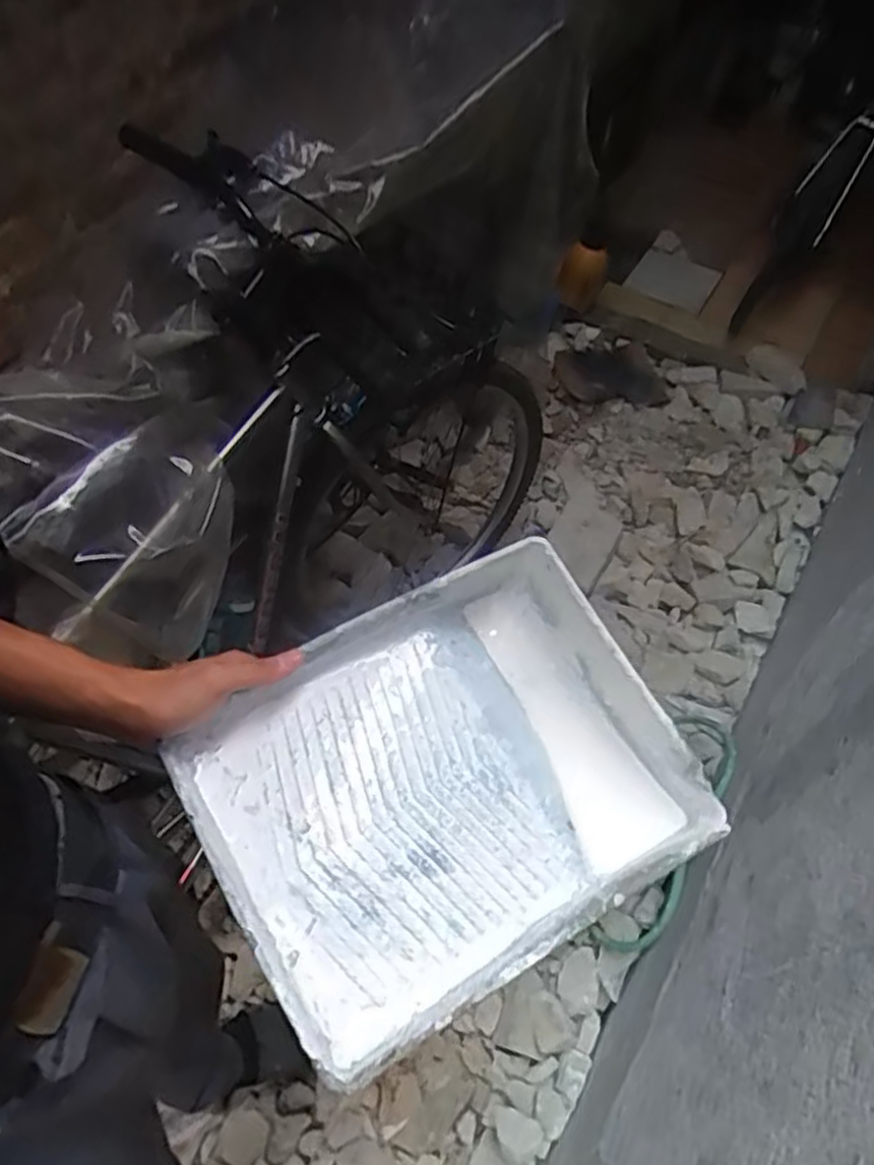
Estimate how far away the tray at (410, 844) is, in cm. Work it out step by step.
Edge pixels: (241, 931), (629, 661)
Real size ≈ 36.9 cm
Apparent size = √((629 - 241)² + (931 - 661)²) = 473 px
Focal length ≈ 750 px
Depth = focal length · real size / apparent size = 750 · 36.9 / 473 = 58.5 cm
